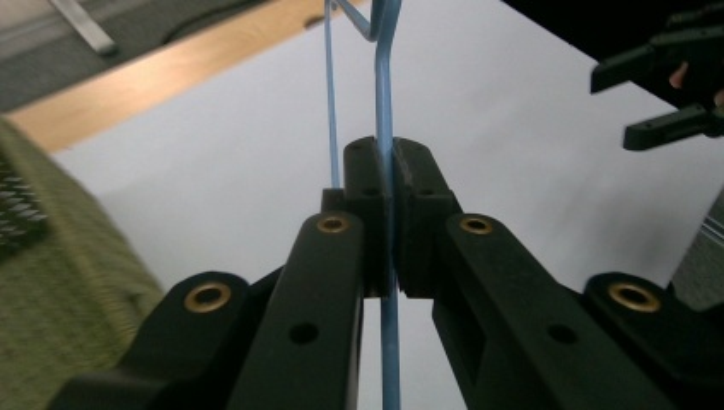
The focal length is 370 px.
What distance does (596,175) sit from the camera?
1.384ft

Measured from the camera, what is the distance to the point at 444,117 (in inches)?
17.25

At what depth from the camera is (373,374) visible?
29.0cm

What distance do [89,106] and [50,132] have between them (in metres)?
0.047

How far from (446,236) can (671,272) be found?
0.421 metres

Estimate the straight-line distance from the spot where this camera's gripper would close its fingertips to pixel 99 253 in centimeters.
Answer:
20.1

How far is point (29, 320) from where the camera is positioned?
0.279 meters

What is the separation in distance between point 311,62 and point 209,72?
0.127 metres

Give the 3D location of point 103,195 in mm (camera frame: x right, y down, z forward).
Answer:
(-239, -9, 340)

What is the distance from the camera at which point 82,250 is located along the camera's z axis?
200 millimetres

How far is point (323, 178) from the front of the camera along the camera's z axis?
37.7 centimetres

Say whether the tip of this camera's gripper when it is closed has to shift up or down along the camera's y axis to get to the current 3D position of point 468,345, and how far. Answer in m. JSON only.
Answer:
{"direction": "down", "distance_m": 0.032}

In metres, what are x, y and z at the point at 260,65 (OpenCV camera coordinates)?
(-0.123, -0.168, 0.446)

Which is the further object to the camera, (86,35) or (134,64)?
(86,35)

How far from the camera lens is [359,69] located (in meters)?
0.462

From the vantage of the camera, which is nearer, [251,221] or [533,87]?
[251,221]

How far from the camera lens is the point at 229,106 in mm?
410

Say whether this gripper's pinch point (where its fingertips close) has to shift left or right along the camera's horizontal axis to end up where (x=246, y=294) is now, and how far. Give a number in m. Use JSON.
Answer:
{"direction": "left", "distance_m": 0.025}

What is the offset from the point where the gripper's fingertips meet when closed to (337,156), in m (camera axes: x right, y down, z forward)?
(-0.031, -0.047, 0.285)

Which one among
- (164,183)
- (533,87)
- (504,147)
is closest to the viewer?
(164,183)

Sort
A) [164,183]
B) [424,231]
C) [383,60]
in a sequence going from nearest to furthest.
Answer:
1. [424,231]
2. [383,60]
3. [164,183]

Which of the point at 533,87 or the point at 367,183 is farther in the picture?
the point at 533,87

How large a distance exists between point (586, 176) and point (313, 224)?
432 millimetres

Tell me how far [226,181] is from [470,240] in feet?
1.077

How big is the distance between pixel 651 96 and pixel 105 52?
1.552 metres

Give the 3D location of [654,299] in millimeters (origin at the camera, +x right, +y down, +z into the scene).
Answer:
(49, 16, 62)

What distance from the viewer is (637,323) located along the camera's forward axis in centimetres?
5.7
